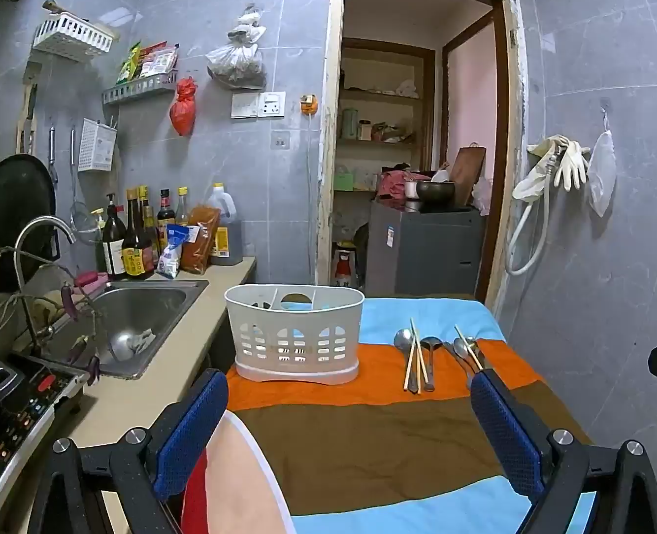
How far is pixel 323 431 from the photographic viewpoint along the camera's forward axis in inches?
12.77

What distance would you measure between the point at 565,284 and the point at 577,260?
0.341 feet

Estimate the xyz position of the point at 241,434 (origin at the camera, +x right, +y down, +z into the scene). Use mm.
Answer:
(-109, 200, 315)

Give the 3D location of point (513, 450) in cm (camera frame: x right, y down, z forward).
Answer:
(5.1, 5.1, 6.1)

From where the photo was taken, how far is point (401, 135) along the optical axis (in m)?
2.147

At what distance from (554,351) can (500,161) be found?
0.779 m

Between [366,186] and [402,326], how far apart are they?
176.9cm

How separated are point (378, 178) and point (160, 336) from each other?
6.289ft

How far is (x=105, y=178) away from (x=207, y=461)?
953 millimetres

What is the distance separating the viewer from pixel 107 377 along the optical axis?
37.4cm

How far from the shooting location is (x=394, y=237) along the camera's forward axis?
57.34 inches

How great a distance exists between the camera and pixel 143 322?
74.9cm

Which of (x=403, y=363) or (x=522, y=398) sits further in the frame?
(x=403, y=363)

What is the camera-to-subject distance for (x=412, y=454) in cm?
28.5

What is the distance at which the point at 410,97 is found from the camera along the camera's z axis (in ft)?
6.546

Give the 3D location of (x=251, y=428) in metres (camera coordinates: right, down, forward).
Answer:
(-0.098, 0.195, 0.324)

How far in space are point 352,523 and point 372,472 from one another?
68 mm

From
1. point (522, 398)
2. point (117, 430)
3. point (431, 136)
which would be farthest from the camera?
point (431, 136)

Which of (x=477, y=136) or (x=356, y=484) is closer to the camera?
(x=356, y=484)

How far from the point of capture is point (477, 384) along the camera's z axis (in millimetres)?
92

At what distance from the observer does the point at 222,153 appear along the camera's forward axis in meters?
0.897

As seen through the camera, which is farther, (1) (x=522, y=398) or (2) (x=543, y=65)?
(2) (x=543, y=65)

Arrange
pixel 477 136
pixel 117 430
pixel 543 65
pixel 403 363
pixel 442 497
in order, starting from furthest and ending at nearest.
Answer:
pixel 477 136
pixel 543 65
pixel 403 363
pixel 117 430
pixel 442 497
